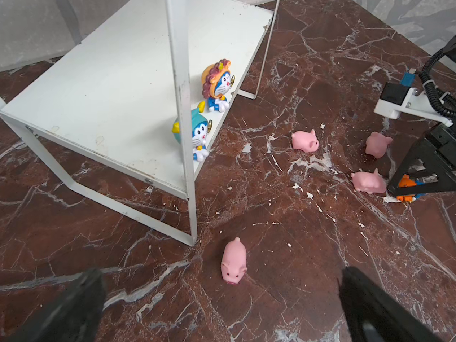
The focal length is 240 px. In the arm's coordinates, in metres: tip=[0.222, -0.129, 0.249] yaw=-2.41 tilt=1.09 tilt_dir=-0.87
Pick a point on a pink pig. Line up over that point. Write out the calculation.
Pink pig: at (235, 268)
Where the gripper would land: (207, 315)
Gap right in the picture ≈ 0.032 m
Gap up in the picture ≈ 0.043 m
Picture right, in the arm's axes = (cos(yaw), sin(yaw)) = (cos(-2.41), sin(-2.41)) = (-0.744, -0.668)
Picture up, in the arm's axes = (-sin(yaw), cos(yaw)) = (0.668, -0.744)
Move = gap right · picture right + gap up · picture up = 0.032 · (-0.744, -0.668) + 0.043 · (0.668, -0.744) = (0.005, -0.053) m
Target = tip + move = (0.222, -0.129) + (0.005, -0.053) = (0.227, -0.182) m
Distance to move = √(0.005² + (-0.053)²) = 0.053 m
Lined up before the move (within 0.02 m)? 0.053 ≥ 0.02, so no
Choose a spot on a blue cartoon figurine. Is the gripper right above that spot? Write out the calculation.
Blue cartoon figurine: at (218, 78)
Where the gripper would land: (207, 315)
Gap right in the picture ≈ 0.001 m
Gap up in the picture ≈ 0.157 m
Picture right, in the arm's axes = (cos(yaw), sin(yaw)) = (cos(-2.41), sin(-2.41)) = (-0.744, -0.668)
Picture up, in the arm's axes = (-sin(yaw), cos(yaw)) = (0.668, -0.744)
Move = gap right · picture right + gap up · picture up = 0.001 · (-0.744, -0.668) + 0.157 · (0.668, -0.744) = (0.104, -0.117) m
Target = tip + move = (0.222, -0.129) + (0.104, -0.117) = (0.326, -0.246) m
Distance to move = √(0.104² + (-0.117)²) = 0.157 m
Lined up (within 0.02 m)? 0.157 ≥ 0.02, so no
